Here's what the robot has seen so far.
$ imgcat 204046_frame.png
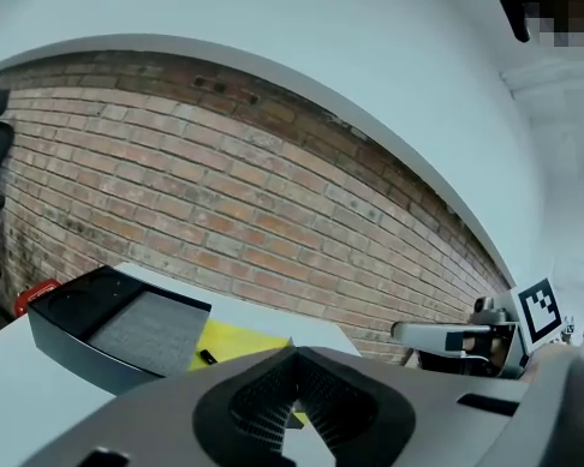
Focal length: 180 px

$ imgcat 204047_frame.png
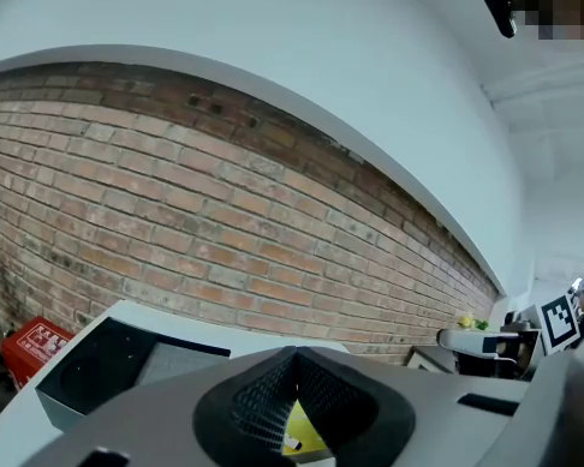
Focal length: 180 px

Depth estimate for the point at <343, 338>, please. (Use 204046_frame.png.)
55.7 cm
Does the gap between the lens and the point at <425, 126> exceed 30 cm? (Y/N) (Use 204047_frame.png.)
Y
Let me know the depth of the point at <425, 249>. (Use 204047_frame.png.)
79.0 cm
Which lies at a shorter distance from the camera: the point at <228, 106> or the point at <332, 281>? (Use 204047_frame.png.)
The point at <228, 106>
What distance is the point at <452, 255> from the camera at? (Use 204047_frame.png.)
89.2 cm
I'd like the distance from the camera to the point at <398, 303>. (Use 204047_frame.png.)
74.5 cm
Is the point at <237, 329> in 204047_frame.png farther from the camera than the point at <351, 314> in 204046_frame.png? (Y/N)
N
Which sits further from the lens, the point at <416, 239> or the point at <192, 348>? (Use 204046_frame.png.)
The point at <416, 239>
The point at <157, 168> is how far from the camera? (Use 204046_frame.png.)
47.3 cm
